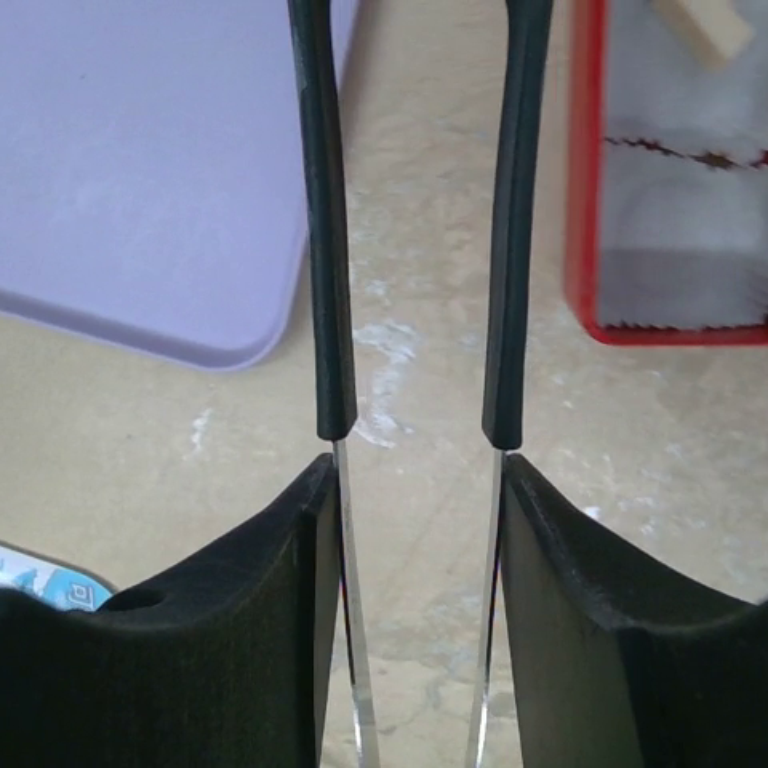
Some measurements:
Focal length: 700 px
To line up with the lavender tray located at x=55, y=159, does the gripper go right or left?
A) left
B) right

A

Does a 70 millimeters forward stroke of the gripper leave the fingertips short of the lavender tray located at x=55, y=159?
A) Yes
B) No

A

